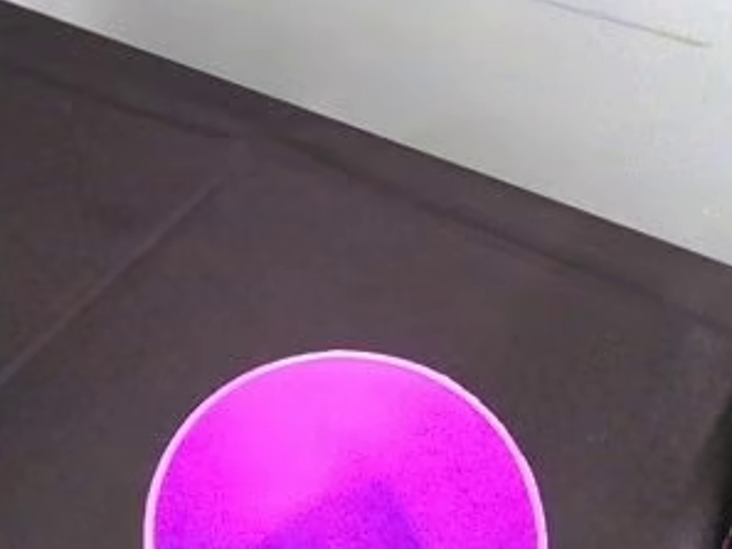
From this vantage point, how far off is pixel (80, 424), in inches?
Answer: Approx. 14 inches
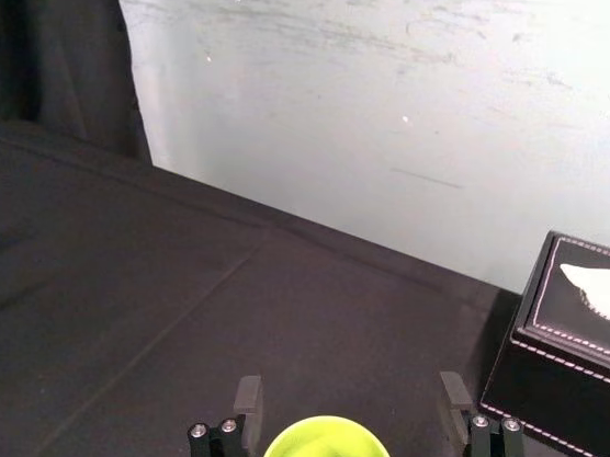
From this vantage point, how far off is pixel (31, 373), in inches?
Answer: Approx. 14 inches
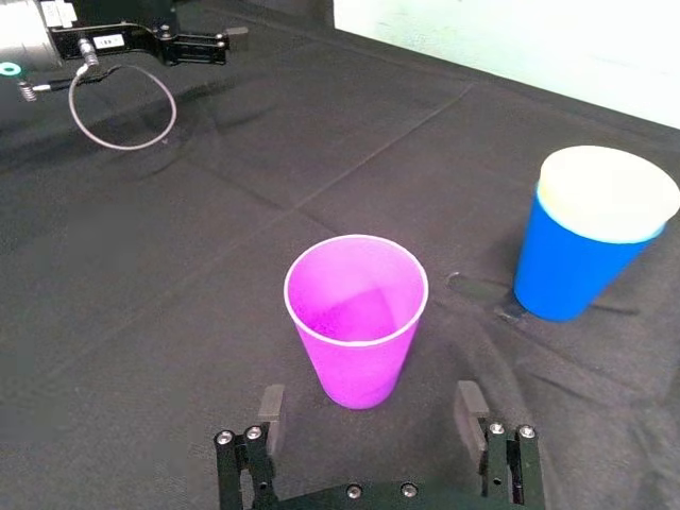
From this vantage point, how far off is the purple cup at (356, 319), in inches?
Answer: Approx. 10 inches
